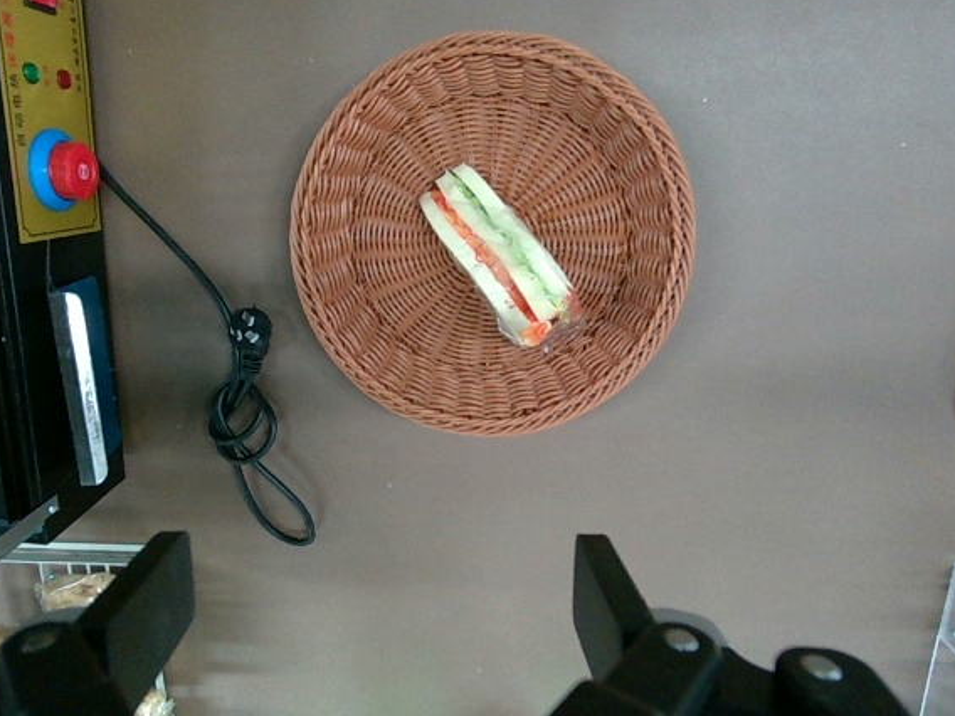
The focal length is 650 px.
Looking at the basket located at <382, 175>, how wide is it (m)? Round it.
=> 0.29
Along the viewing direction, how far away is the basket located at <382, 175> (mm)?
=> 508
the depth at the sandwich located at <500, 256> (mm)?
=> 435
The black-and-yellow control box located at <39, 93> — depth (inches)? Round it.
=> 18
